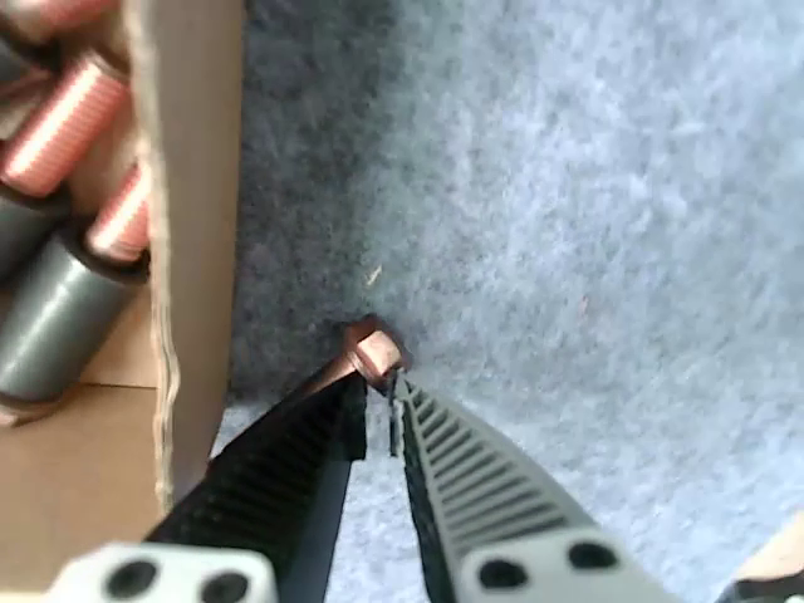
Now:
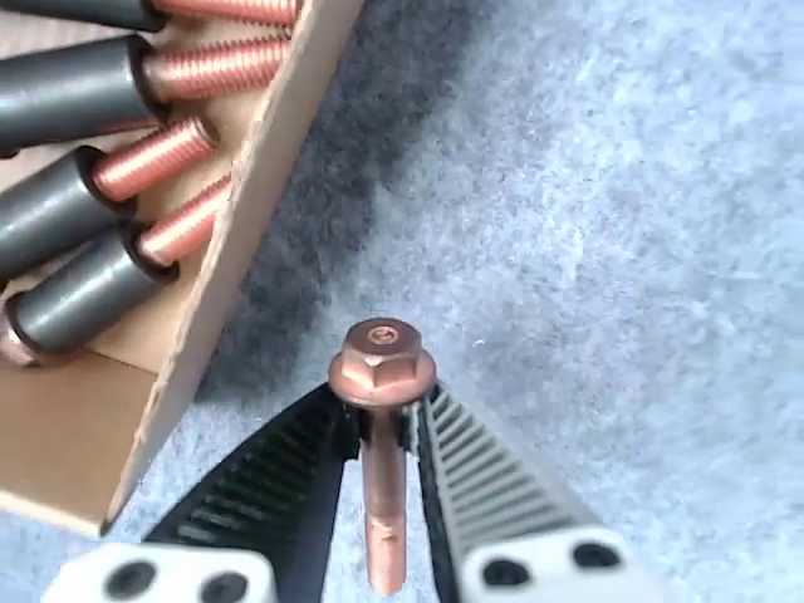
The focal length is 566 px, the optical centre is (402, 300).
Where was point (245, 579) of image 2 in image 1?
on the gripper
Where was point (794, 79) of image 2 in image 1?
out of view
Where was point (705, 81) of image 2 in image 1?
out of view
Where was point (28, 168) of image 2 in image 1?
out of view
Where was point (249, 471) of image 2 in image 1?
on the gripper
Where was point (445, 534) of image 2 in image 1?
on the gripper
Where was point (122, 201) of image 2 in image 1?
moved
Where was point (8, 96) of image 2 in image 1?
out of view
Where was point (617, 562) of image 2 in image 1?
on the gripper
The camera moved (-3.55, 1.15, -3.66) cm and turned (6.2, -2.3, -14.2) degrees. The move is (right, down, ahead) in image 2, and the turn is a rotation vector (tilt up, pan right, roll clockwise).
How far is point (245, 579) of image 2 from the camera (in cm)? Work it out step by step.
Match in image 1: it moves with the camera, so can't triangulate
Depth by eye ≈ 7.2 cm
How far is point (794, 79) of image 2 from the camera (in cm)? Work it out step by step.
Match in image 1: out of view, so can't triangulate
Depth by eye ≈ 12.3 cm
